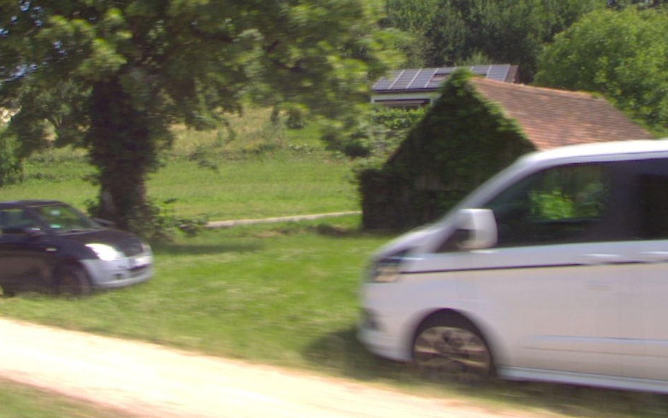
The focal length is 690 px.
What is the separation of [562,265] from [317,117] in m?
8.27

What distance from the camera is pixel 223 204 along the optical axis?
107 feet

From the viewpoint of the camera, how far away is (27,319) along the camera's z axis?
27.4ft

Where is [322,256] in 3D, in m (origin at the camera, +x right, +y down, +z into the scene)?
(-0.24, 0.81, 12.44)

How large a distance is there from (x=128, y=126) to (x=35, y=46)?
15.5 feet

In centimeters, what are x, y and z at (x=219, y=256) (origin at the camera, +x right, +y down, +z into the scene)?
(-218, 88, 1300)

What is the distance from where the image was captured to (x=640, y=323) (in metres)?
5.40

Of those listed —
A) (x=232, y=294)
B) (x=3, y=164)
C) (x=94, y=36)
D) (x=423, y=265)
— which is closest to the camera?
(x=423, y=265)

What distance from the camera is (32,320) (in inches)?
325

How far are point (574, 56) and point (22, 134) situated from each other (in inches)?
1945

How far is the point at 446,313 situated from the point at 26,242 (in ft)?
21.1

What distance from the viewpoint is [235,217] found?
97.5 feet

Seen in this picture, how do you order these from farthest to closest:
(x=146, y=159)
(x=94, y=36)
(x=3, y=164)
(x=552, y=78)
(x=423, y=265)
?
1. (x=3, y=164)
2. (x=552, y=78)
3. (x=146, y=159)
4. (x=94, y=36)
5. (x=423, y=265)

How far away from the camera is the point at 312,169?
60979 millimetres

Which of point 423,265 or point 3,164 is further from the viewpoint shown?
point 3,164

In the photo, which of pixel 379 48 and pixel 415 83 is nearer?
pixel 379 48

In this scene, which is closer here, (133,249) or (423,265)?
(423,265)

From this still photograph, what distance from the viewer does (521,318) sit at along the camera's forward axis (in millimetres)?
5729

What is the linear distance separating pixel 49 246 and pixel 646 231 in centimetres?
758

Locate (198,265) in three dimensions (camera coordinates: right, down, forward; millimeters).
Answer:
(-2351, 932, 11792)

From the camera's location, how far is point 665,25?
56.7 meters

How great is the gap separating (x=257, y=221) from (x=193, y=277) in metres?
16.8

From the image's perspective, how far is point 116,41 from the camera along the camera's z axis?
13.0 m
